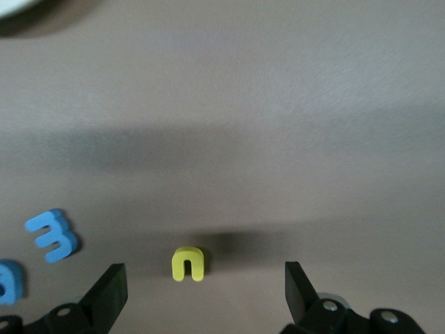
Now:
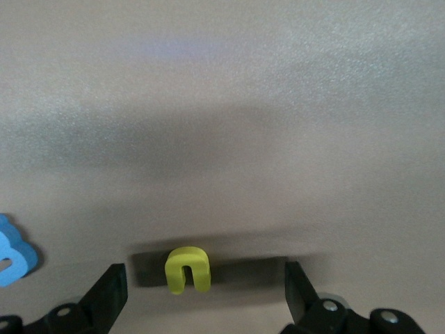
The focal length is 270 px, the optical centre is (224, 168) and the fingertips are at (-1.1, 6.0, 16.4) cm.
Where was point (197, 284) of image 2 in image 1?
[194, 275]
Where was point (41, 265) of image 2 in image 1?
[80, 249]
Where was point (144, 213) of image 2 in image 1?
[159, 212]
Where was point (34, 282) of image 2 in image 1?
[72, 262]
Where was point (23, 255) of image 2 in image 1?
[69, 240]
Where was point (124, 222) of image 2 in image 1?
[146, 220]
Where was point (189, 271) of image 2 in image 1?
[189, 264]
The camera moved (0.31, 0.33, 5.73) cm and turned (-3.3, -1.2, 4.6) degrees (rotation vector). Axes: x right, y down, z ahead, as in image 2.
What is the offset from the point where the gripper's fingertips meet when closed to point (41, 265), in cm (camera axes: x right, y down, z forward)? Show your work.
Match in image 1: (80, 249)
Lens distortion: small
Without the rotation = (80, 249) rotated by (3.3, 1.2, -4.6) degrees = (96, 242)
Disparity in x = 96 − 41 = 55 px
Pixels from centre = 96 − 224 = -128 px
Depth = (focal length × move right − pixels from centre × move ahead) / disparity = (270 × 0.31 − (-128) × 5.73) / 55 = (83.7 − (-733.44)) / 55 = 817.14 / 55 = 14.9 cm
Right of the camera = (x − centre x) × depth / focal length = (41 − 224) × 14.9 / 270 = -10.1 cm
Down from the camera = (y − centre y) × depth / focal length = (265 − 168) × 14.9 / 270 = 5.4 cm
From the fingertips = (right, down, depth) − fingertips = (-10.1, 5.4, 14.9) − (-1.1, 6.0, 16.4) = (-9.0, -0.6, -1.5) cm
Between the fingers? no
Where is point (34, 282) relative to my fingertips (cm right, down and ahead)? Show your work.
Match in image 1: (72, 262)
Lens distortion: small
Without the rotation = (72, 262) rotated by (3.3, 1.2, -4.6) degrees = (89, 255)
Disparity in x = 89 − 34 = 55 px
Pixels from centre = 89 − 224 = -135 px
Depth = (focal length × move right − pixels from centre × move ahead) / disparity = (270 × 0.31 − (-135) × 5.73) / 55 = (83.7 − (-773.55)) / 55 = 857.25 / 55 = 15.6 cm
Right of the camera ≈ -11.1 cm
Down from the camera ≈ 6.7 cm
From the fingertips = (right, down, depth) − fingertips = (-11.1, 6.7, 15.6) − (-1.1, 6.0, 16.4) = (-10.0, 0.7, -0.8) cm
Between the fingers? no
